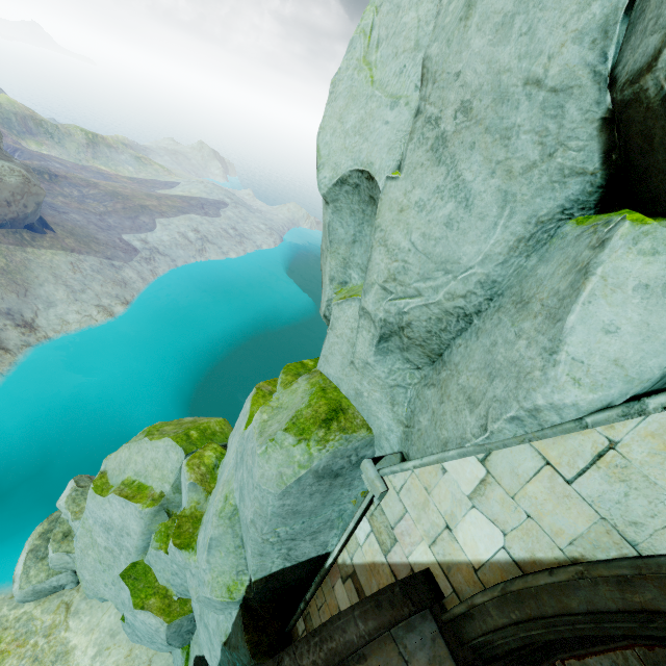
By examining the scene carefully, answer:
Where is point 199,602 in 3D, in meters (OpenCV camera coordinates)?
(-2.83, 5.70, 7.06)

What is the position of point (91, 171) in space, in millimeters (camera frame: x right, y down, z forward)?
(-35692, -23872, 49125)

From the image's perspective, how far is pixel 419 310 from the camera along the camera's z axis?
3.56 meters

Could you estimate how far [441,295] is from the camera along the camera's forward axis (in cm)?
331

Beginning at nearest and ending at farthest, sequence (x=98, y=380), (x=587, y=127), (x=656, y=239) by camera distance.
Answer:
(x=656, y=239) < (x=587, y=127) < (x=98, y=380)

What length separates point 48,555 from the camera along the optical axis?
12.8m

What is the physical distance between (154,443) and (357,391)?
8491 mm

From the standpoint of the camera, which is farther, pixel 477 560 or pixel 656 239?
pixel 477 560

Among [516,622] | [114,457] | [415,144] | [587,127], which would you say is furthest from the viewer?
[114,457]

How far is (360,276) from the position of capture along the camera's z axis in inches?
202

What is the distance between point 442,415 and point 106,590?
1377 cm

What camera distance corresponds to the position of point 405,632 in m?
2.89

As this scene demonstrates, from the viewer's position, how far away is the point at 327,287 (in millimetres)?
5480

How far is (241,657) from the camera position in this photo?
21.2 feet

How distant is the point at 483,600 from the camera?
2.69m

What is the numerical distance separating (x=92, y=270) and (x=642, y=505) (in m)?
36.3

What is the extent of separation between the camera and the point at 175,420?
38.4 feet

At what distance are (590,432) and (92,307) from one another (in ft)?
109

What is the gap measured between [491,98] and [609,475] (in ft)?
8.92

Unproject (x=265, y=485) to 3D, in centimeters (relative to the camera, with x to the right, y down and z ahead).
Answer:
(-97, 220, 480)

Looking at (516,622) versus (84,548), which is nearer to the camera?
(516,622)

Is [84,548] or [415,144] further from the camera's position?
[84,548]

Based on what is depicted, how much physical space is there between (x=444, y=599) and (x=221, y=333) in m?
34.1
